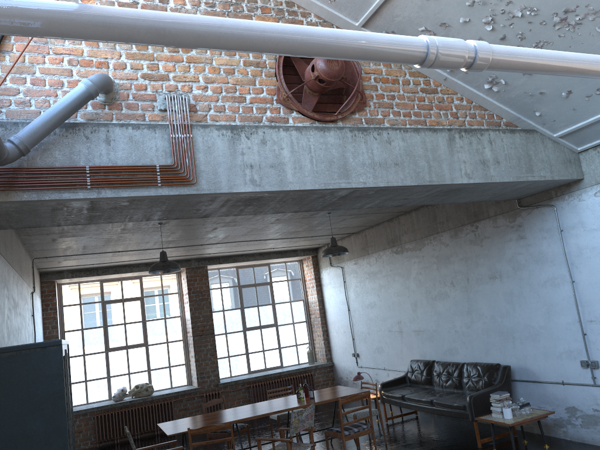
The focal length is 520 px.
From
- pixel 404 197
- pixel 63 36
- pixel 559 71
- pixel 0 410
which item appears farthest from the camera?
pixel 404 197

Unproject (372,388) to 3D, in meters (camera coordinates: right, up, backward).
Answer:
(1.21, -2.72, -8.67)

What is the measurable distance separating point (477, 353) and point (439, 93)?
15.4 ft

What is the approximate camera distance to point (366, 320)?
1204cm

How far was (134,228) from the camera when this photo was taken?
26.8 feet

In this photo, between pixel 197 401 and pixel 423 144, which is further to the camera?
pixel 197 401

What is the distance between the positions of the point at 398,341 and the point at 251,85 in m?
7.30

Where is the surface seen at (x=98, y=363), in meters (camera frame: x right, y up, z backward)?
(-4.81, -3.30, -12.37)

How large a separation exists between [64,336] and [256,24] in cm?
1231

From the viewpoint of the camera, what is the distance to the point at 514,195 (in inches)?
288

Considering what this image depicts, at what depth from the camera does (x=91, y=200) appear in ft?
14.5

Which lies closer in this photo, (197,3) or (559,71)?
(559,71)

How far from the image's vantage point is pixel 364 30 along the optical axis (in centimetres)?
576

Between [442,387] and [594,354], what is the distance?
2.84 meters

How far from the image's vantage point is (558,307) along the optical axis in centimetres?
722

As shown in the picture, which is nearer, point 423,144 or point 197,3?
point 197,3

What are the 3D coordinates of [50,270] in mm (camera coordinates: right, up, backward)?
(-5502, -1015, -11466)

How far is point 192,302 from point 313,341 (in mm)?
3722

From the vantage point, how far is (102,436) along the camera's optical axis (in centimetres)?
1141

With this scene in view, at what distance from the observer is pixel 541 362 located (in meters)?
7.55

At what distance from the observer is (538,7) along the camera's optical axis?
16.0 ft

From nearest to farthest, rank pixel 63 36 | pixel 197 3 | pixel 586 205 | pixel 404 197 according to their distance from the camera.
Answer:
pixel 63 36 < pixel 197 3 < pixel 404 197 < pixel 586 205

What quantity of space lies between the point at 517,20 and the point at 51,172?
4.53m
